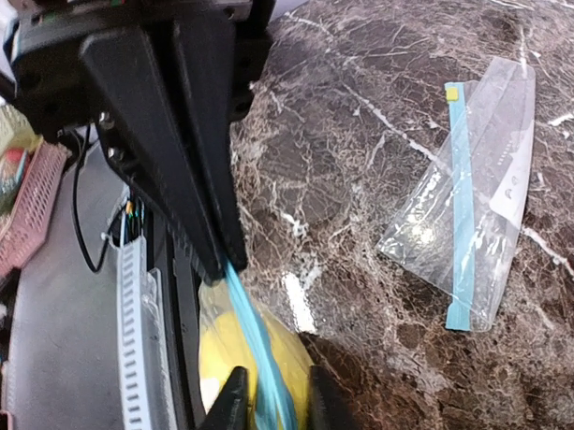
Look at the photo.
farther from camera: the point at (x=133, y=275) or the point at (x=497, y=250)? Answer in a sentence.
The farther one is the point at (x=133, y=275).
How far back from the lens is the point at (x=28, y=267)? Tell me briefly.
Approximately 48.6 cm.
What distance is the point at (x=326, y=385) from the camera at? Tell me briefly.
7.9 cm.
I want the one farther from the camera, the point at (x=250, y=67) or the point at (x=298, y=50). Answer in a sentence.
The point at (x=298, y=50) is more distant.
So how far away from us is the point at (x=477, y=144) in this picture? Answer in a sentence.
The depth is 19.8 cm.
